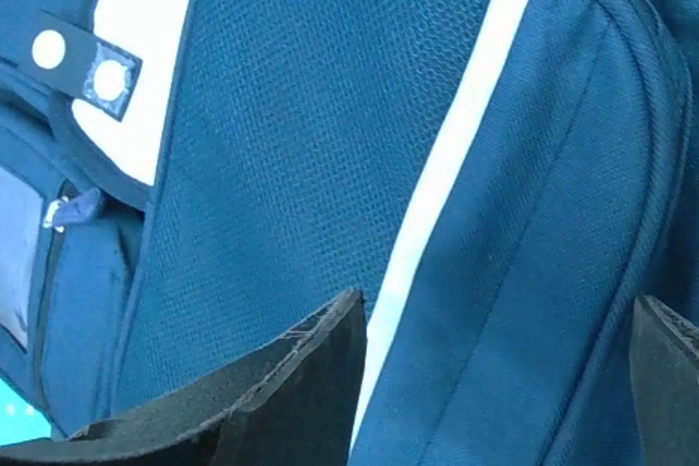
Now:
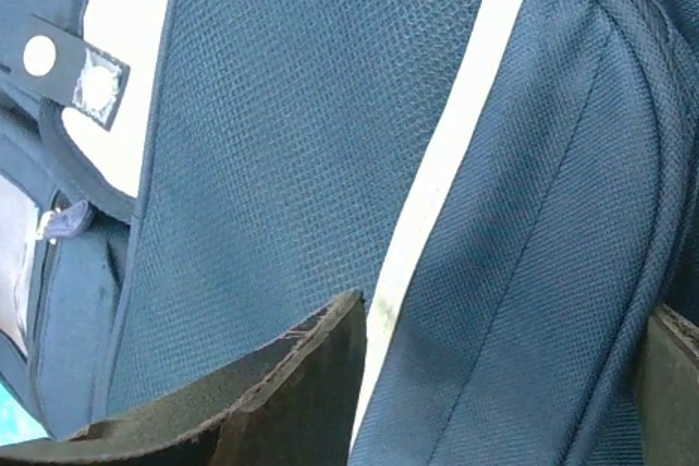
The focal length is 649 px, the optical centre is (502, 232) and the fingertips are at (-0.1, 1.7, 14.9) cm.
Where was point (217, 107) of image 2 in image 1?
[237, 96]
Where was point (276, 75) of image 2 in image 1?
[294, 66]
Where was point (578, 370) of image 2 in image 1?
[571, 344]
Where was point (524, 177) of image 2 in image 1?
[529, 157]
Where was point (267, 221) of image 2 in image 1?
[283, 203]
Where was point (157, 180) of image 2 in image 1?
[174, 167]
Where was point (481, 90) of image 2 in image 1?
[490, 78]
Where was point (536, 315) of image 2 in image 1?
[535, 291]
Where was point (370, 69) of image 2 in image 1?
[386, 60]
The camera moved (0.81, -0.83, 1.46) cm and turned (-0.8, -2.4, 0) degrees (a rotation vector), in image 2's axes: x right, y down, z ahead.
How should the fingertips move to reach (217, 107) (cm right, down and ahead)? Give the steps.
In image 1: (237, 96)
Lens distortion: small
Corrected for the turn = (237, 96) rotated by (0.8, 2.4, 0) degrees = (267, 89)
Parallax in x = 267 − 217 = 50 px
Pixels from centre = 267 − 502 = -235 px
Depth = (focal length × move right − pixels from centre × move ahead) ÷ parallax = (649 × 0.81 − (-235) × 1.46) ÷ 50 = (525.69 − (-343.1)) ÷ 50 = 868.79 ÷ 50 = 17.4 cm
Right of the camera = (x − centre x) × depth ÷ focal length = (217 − 502) × 17.4 ÷ 649 = -7.6 cm
Down from the camera = (y − centre y) × depth ÷ focal length = (107 − 232) × 17.4 ÷ 649 = -3.4 cm
From the fingertips = (right, down, depth) − fingertips = (-7.6, -3.4, 17.4) − (-0.1, 1.7, 14.9) = (-7.5, -5.1, 2.5) cm
Is that point where the fingertips would close? no
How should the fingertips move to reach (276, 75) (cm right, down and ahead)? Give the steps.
In image 1: (294, 66)
Lens distortion: small
Corrected for the turn = (294, 66) rotated by (0.8, 2.4, 0) degrees = (323, 58)
Parallax in x = 323 − 276 = 47 px
Pixels from centre = 323 − 502 = -179 px
Depth = (focal length × move right − pixels from centre × move ahead) ÷ parallax = (649 × 0.81 − (-179) × 1.46) ÷ 47 = (525.69 − (-261.34)) ÷ 47 = 787.03 ÷ 47 = 16.7 cm
Right of the camera = (x − centre x) × depth ÷ focal length = (276 − 502) × 16.7 ÷ 649 = -5.8 cm
Down from the camera = (y − centre y) × depth ÷ focal length = (75 − 232) × 16.7 ÷ 649 = -4.0 cm
From the fingertips = (right, down, depth) − fingertips = (-5.8, -4.0, 16.7) − (-0.1, 1.7, 14.9) = (-5.7, -5.7, 1.8) cm
Is that point where the fingertips would close? no
